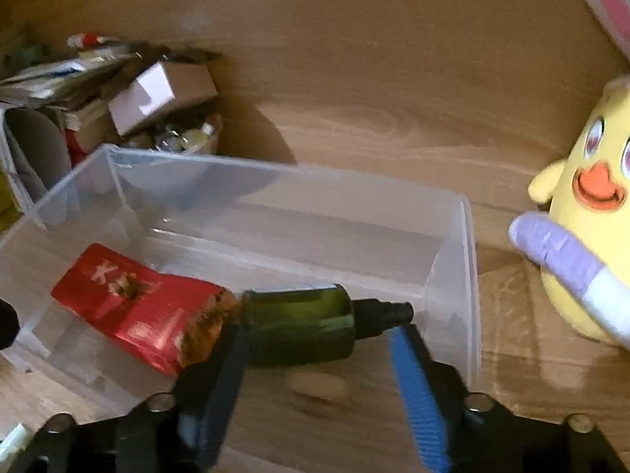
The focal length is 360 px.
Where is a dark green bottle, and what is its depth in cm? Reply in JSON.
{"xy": [300, 331], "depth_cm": 16.9}
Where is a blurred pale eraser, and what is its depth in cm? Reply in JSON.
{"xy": [318, 389], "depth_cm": 18.6}
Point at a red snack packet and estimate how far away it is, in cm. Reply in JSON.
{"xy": [131, 307], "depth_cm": 19.1}
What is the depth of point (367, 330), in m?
0.185
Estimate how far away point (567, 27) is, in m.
0.183
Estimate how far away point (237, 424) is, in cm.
16.9
